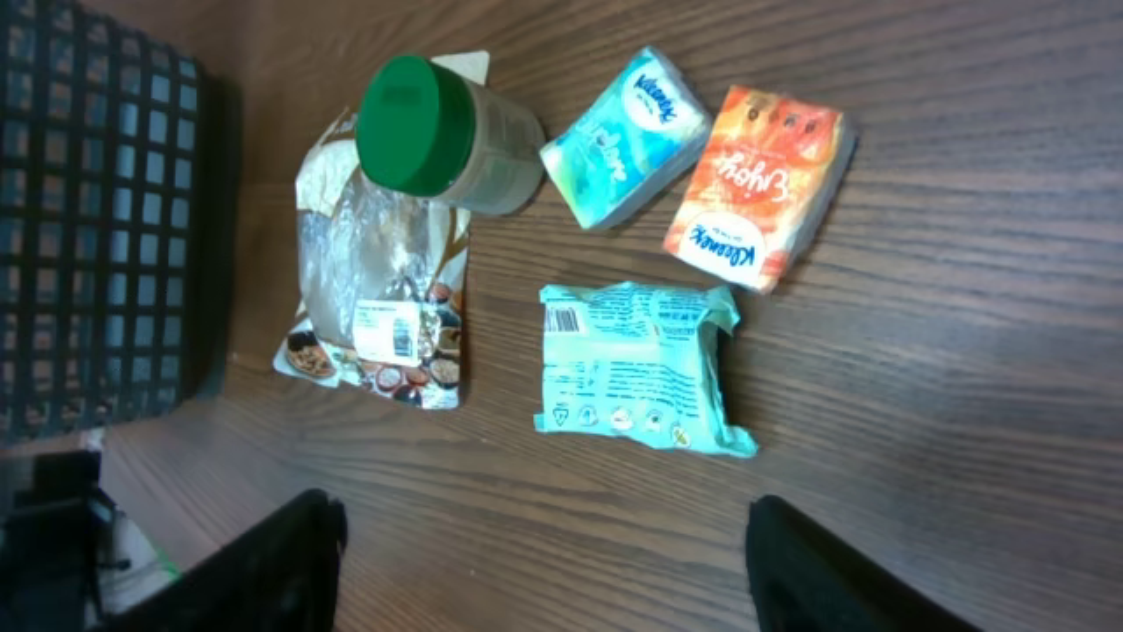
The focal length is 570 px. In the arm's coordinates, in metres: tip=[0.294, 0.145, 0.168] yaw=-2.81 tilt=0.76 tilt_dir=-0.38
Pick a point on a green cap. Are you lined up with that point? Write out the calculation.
Green cap: pixel (414, 129)
Where the gripper would land, going straight down: (803, 413)
Offset right in the picture ≈ -0.152 m
Offset up in the picture ≈ 0.127 m
Picture right, in the arm's axes = (cos(yaw), sin(yaw)) = (cos(-2.81), sin(-2.81)) = (-0.946, -0.326)
Picture up, in the arm's axes = (-sin(yaw), cos(yaw)) = (0.326, -0.946)
Move = offset right × picture right + offset up × picture up = -0.152 × (-0.946, -0.326) + 0.127 × (0.326, -0.946) = (0.185, -0.071) m
New position = tip + move = (0.294, 0.145) + (0.185, -0.071) = (0.479, 0.074) m
Length of the move = √(0.185² + (-0.071)²) = 0.198 m
Lined up (within 0.02 m)? 0.198 ≥ 0.02, so no
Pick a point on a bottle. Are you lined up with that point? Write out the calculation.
Bottle: pixel (450, 141)
Where the gripper would land, going straight down: (803, 413)
Offset right in the picture ≈ -0.137 m
Offset up in the picture ≈ 0.121 m
Picture right, in the arm's axes = (cos(yaw), sin(yaw)) = (cos(-2.81), sin(-2.81)) = (-0.946, -0.326)
Picture up, in the arm's axes = (-sin(yaw), cos(yaw)) = (0.326, -0.946)
Move = offset right × picture right + offset up × picture up = -0.137 × (-0.946, -0.326) + 0.121 × (0.326, -0.946) = (0.169, -0.070) m
New position = tip + move = (0.294, 0.145) + (0.169, -0.070) = (0.463, 0.075) m
Length of the move = √(0.169² + (-0.070)²) = 0.183 m
Lined up (within 0.02 m)? 0.183 ≥ 0.02, so no
